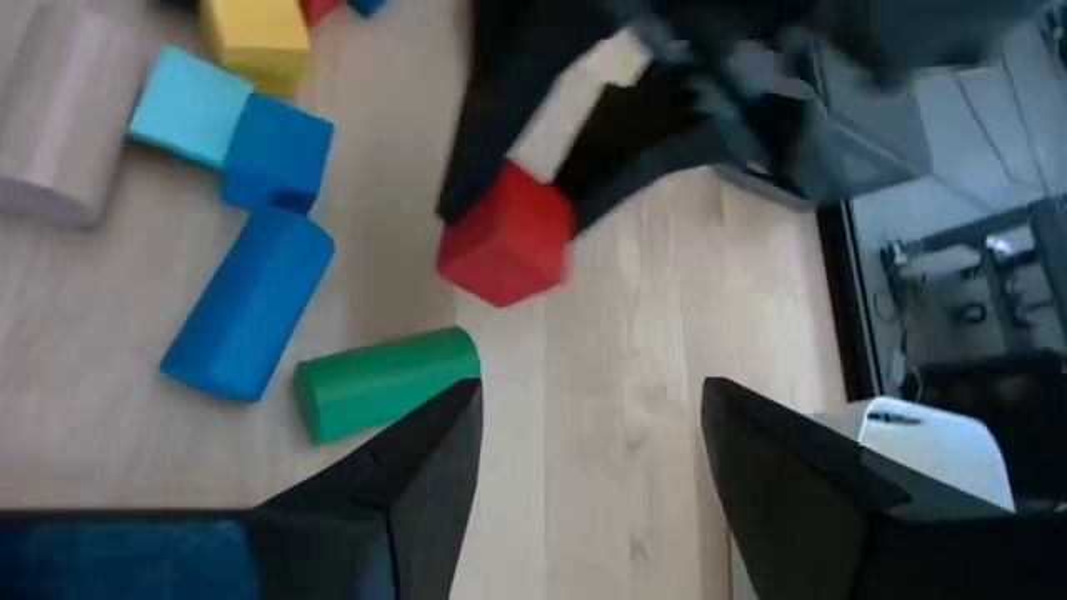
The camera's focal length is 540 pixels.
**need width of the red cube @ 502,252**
Approximately 4 centimeters

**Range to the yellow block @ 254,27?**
Approximately 19 centimeters

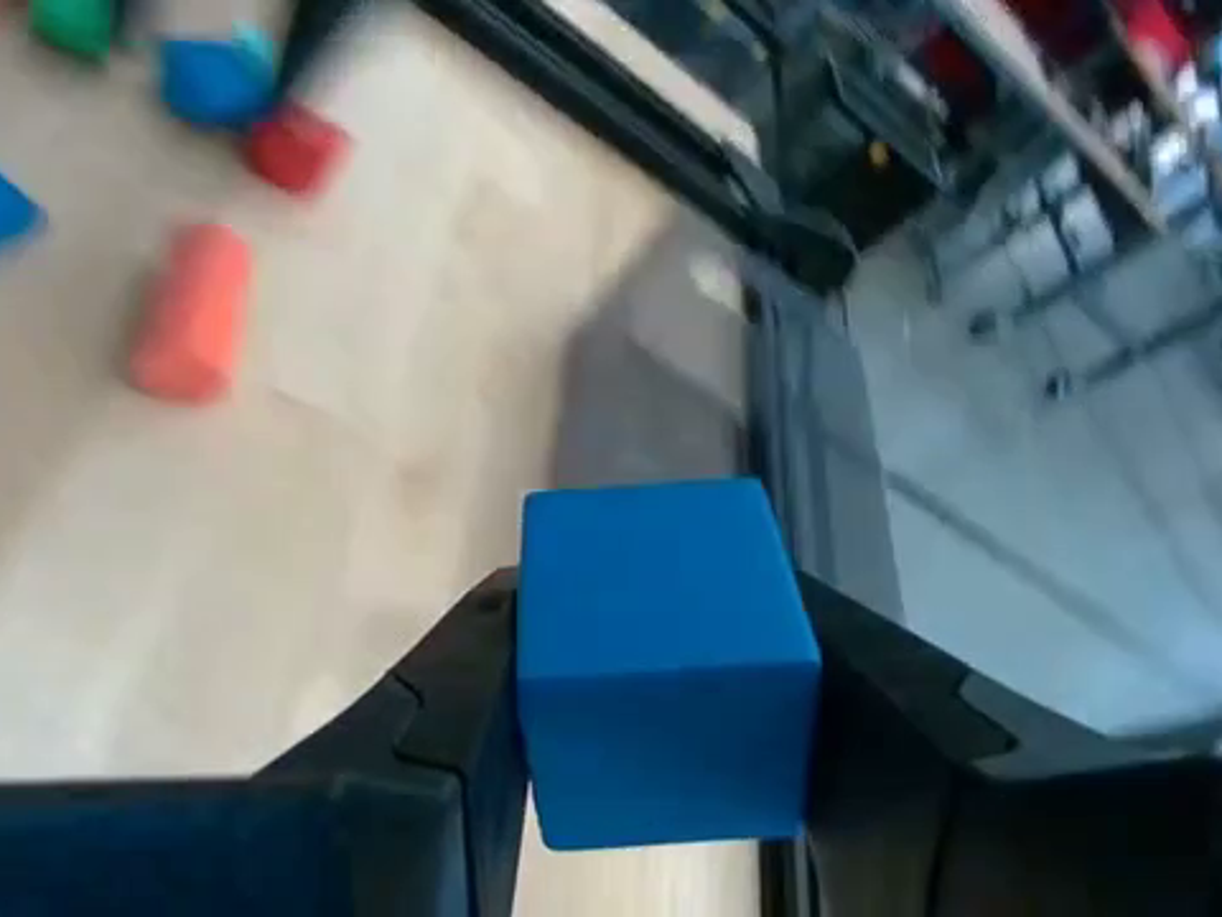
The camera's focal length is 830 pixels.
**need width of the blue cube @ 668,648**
Approximately 3 centimeters

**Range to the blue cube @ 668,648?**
Approximately 8 centimeters

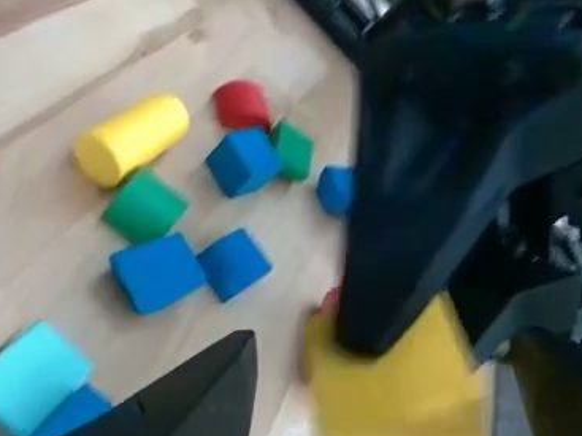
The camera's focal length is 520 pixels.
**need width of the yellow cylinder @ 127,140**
Approximately 3 centimeters

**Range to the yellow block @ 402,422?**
Approximately 9 centimeters

